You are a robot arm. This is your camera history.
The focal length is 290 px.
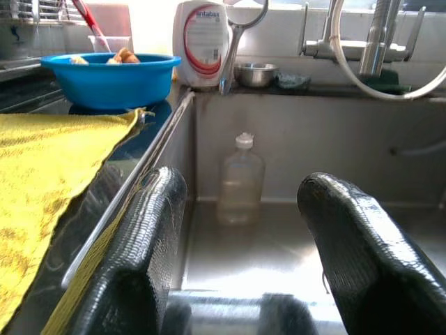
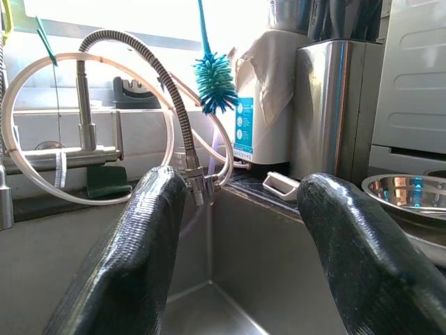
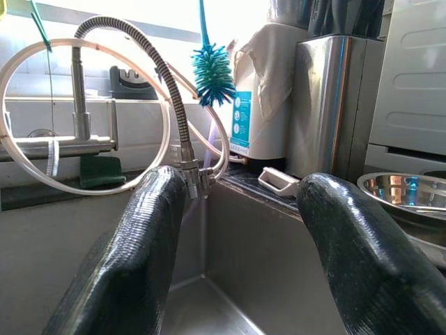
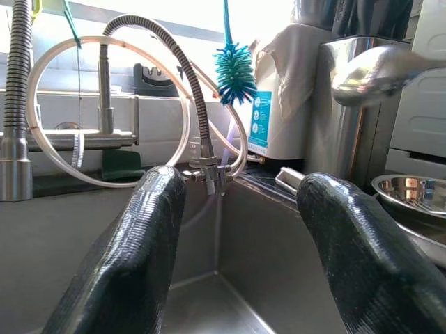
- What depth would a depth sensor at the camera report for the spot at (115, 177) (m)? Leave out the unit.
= 0.438
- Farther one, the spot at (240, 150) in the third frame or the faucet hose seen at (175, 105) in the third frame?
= spot at (240, 150) in the third frame
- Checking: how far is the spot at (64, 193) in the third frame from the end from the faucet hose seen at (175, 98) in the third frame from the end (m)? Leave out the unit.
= 0.202
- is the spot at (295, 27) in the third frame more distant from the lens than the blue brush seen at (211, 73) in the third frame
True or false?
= True.
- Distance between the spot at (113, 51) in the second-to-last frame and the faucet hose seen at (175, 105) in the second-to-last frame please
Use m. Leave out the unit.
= 0.131
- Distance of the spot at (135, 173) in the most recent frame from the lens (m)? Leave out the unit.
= 0.450
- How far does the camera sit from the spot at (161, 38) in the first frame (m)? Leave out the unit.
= 0.477
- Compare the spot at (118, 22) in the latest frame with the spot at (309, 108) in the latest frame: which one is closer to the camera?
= spot at (118, 22) in the latest frame
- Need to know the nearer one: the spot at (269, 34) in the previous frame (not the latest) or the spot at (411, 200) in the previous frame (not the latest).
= spot at (411, 200) in the previous frame (not the latest)
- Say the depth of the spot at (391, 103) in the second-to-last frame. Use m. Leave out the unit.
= 0.638
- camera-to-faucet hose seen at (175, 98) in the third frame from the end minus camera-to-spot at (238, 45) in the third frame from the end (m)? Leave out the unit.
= -0.159
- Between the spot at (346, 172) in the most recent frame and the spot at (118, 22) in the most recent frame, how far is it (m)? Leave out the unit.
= 0.406
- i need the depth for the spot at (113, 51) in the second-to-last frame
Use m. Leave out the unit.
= 0.406
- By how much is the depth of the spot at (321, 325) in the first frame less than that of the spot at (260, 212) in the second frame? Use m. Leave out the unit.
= 0.352
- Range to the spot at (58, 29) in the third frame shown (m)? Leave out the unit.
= 0.476
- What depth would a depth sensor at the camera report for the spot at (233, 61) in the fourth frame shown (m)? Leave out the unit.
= 0.410
